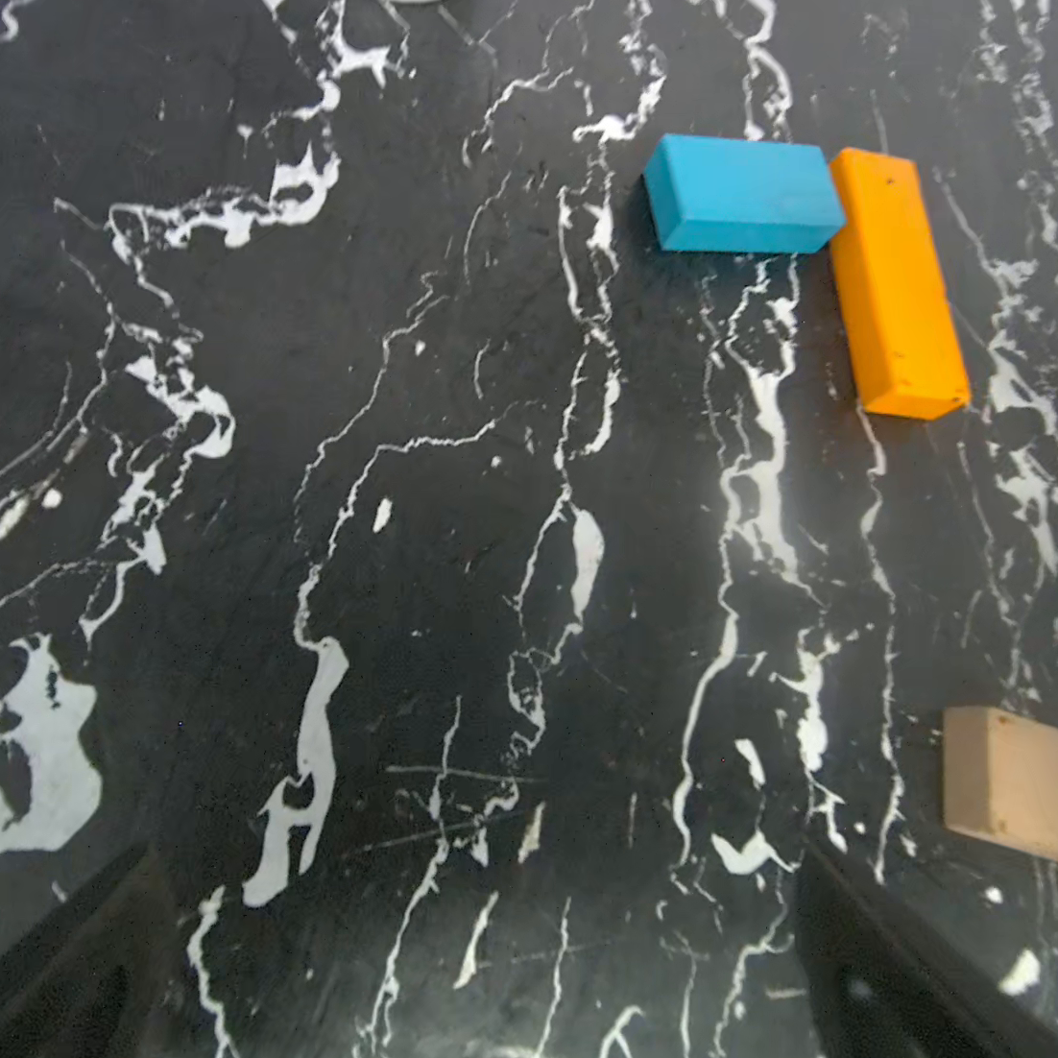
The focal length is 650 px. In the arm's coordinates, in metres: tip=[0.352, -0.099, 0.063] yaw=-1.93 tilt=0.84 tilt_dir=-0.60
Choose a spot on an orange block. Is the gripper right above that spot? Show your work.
Orange block: pixel (889, 280)
Spot straight below the gripper: (423, 835)
Gap right in the image ≈ 0.143 m
Gap up in the image ≈ 0.149 m
Image right, in the arm's axes = (cos(yaw), sin(yaw)) = (cos(-1.93), sin(-1.93)) = (-0.352, -0.936)
Image up, in the arm's axes = (-sin(yaw), cos(yaw)) = (0.936, -0.352)
Move = gap right · image right + gap up · image up = 0.143 · (-0.352, -0.936) + 0.149 · (0.936, -0.352) = (0.089, -0.186) m
Goal = tip + move = (0.352, -0.099) + (0.089, -0.186) = (0.441, -0.285) m
Distance to move = √(0.089² + (-0.186)²) = 0.206 m
Lined up (within 0.02 m)? 0.206 ≥ 0.02, so no
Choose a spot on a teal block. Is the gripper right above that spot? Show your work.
Teal block: pixel (735, 193)
Spot straight below the gripper: (423, 835)
Gap right in the image ≈ 0.090 m
Gap up in the image ≈ 0.170 m
Image right, in the arm's axes = (cos(yaw), sin(yaw)) = (cos(-1.93), sin(-1.93)) = (-0.352, -0.936)
Image up, in the arm's axes = (-sin(yaw), cos(yaw)) = (0.936, -0.352)
Move = gap right · image right + gap up · image up = 0.090 · (-0.352, -0.936) + 0.170 · (0.936, -0.352) = (0.127, -0.144) m
Goal = tip + move = (0.352, -0.099) + (0.127, -0.144) = (0.479, -0.243) m
Distance to move = √(0.127² + (-0.144)²) = 0.192 m
Lined up (within 0.02 m)? 0.192 ≥ 0.02, so no
